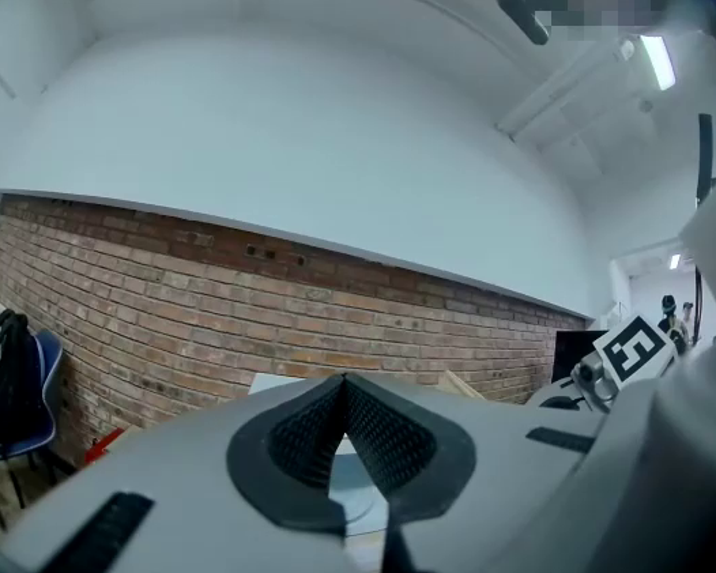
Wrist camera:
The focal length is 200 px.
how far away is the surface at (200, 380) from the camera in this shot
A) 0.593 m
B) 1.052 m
A) 0.593 m
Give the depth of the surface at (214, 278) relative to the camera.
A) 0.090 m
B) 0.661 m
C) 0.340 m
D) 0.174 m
B) 0.661 m
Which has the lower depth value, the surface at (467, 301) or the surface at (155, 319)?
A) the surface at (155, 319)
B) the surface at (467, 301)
A) the surface at (155, 319)
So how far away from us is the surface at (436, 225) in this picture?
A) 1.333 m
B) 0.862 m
B) 0.862 m
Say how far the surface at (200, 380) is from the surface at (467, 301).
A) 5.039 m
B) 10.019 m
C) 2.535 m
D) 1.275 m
D) 1.275 m
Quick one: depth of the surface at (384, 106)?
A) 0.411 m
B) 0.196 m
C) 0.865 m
C) 0.865 m
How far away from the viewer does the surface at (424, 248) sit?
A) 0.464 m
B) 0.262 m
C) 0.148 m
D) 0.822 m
D) 0.822 m
